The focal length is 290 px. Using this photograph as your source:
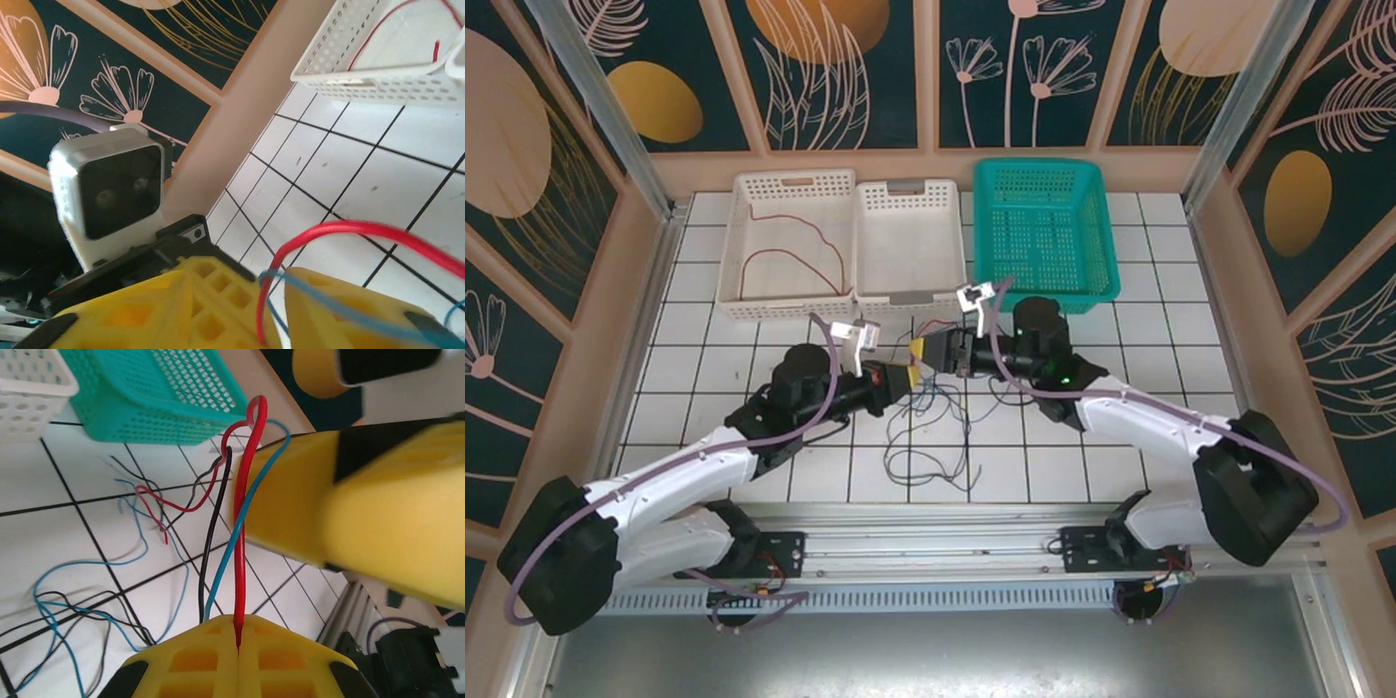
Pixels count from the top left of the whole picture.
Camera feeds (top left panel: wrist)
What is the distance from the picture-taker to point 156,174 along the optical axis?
14.7 cm

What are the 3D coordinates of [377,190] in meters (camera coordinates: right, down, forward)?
(0.167, 0.014, 0.328)

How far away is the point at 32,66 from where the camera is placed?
0.54 meters

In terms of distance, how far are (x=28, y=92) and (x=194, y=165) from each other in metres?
0.36

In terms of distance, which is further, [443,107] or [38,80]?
[38,80]

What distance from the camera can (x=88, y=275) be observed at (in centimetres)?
13.8

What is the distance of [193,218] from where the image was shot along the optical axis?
0.633ft

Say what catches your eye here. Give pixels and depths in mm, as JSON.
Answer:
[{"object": "white basket", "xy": [378, 83], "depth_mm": 316}]

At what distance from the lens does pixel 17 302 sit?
8.43 inches

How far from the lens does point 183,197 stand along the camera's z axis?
71.5cm

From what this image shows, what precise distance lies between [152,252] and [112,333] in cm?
9.5

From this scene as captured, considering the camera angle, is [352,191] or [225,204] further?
[225,204]

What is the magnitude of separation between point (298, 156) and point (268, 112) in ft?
0.84

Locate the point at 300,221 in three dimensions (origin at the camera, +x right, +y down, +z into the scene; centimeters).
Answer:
(9.7, 6.2, 40.8)

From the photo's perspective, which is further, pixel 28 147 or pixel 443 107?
pixel 28 147

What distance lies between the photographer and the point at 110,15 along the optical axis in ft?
1.82

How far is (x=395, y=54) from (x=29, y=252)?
0.48 meters

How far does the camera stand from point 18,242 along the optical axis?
0.17 m
